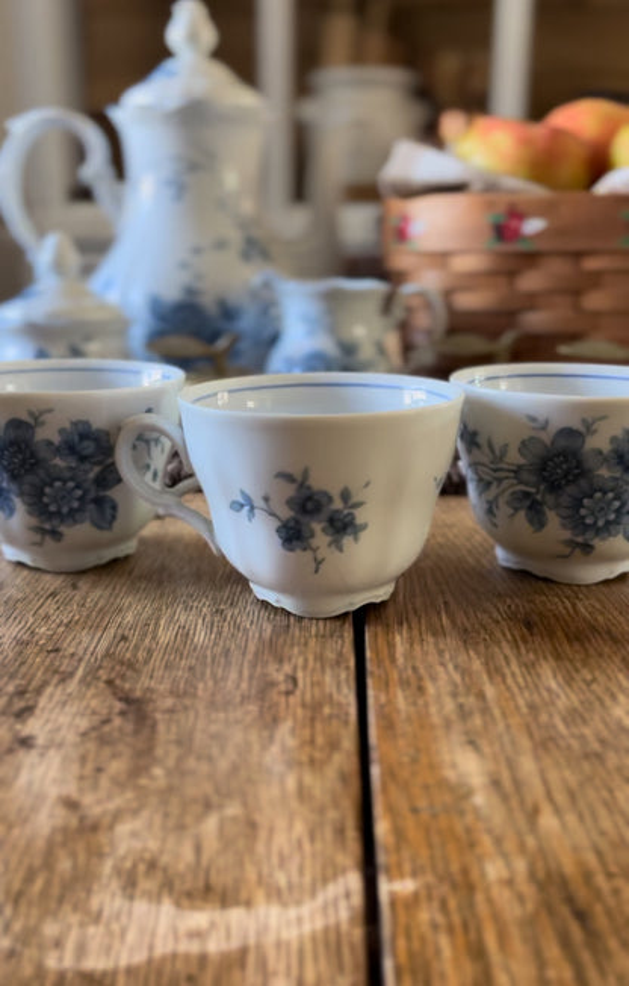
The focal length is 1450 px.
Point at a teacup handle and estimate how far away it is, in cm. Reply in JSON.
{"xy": [161, 493], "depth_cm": 47.4}
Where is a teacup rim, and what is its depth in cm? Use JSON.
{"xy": [324, 380], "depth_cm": 49.3}
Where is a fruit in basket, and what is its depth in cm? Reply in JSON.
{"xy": [517, 148], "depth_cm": 63.8}
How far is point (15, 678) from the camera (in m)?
0.412
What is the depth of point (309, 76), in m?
0.869
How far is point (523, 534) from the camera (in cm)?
47.6
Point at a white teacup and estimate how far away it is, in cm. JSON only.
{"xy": [310, 478], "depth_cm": 42.8}
